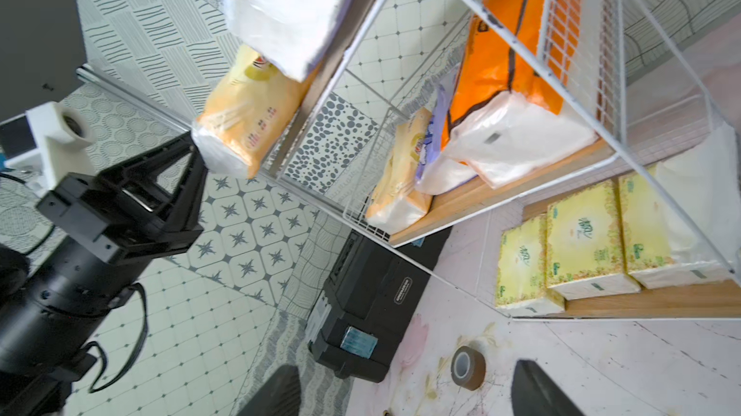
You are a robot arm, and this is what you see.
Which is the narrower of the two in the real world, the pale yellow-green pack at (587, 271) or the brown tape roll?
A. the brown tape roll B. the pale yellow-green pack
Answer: A
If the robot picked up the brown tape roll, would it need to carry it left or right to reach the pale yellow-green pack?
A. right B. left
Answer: A
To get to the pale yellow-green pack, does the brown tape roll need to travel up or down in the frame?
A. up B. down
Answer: A
